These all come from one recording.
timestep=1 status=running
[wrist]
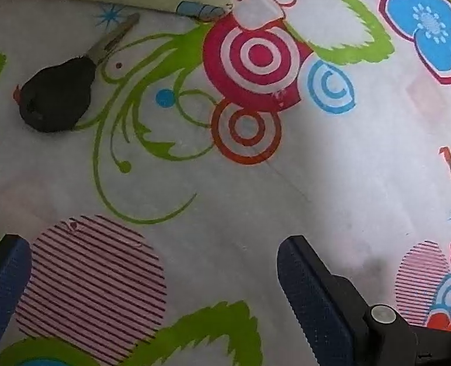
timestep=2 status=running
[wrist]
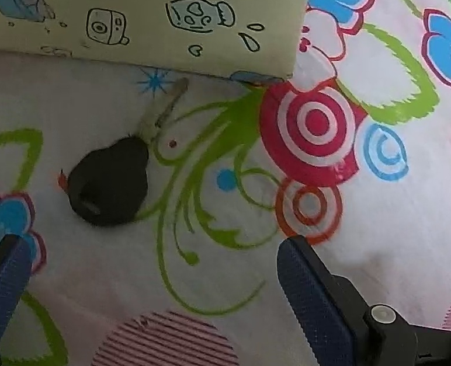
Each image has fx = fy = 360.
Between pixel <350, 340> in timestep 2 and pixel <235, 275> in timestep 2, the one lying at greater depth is pixel <235, 275> in timestep 2.
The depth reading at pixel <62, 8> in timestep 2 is 113 mm.
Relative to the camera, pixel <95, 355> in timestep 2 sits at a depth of 122 mm.
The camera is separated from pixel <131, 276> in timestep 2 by 132 mm.
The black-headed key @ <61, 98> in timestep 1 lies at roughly 135 mm from the camera.
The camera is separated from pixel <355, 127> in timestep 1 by 158 mm.
